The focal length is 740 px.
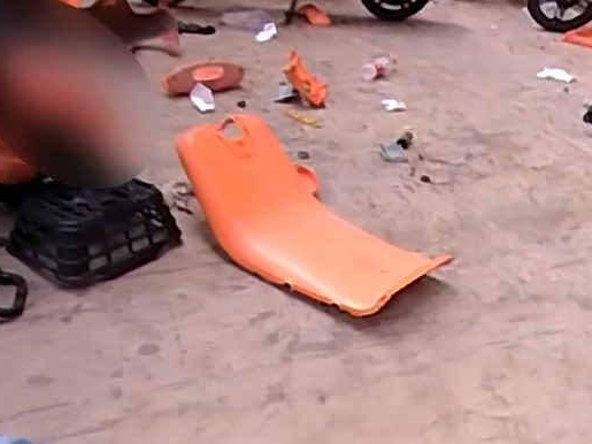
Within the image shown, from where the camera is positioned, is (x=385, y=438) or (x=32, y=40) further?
(x=32, y=40)

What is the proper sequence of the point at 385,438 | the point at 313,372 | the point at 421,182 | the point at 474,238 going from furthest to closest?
the point at 421,182
the point at 474,238
the point at 313,372
the point at 385,438

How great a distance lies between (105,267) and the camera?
1604 millimetres

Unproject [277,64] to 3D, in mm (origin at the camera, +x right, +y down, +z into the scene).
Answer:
(-66, -560, 2639)

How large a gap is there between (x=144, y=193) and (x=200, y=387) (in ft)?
1.774

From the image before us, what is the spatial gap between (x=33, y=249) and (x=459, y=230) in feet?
3.687

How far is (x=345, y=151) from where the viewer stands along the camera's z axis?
7.817ft

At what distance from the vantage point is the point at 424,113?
2.894m

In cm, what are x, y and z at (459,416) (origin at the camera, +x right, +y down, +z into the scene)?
(29.9, 35.7, 135.0)

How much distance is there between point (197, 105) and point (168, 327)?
46.74 inches

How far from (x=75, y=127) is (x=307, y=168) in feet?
2.317

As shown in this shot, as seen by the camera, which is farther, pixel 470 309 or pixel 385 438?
pixel 470 309

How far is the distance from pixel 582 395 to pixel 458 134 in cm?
131.5

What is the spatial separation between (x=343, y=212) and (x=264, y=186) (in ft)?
1.420

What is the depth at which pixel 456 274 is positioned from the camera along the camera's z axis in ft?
5.976

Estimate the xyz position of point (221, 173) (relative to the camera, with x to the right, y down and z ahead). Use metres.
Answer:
(-0.172, -0.113, 1.707)

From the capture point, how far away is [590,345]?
5.221 ft

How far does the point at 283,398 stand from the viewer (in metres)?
1.308

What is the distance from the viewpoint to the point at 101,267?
160.2cm

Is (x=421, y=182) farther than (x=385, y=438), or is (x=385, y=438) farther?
(x=421, y=182)

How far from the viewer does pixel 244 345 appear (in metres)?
1.475

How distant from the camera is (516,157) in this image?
2.440 meters

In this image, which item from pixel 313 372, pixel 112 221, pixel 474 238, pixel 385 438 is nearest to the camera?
pixel 385 438
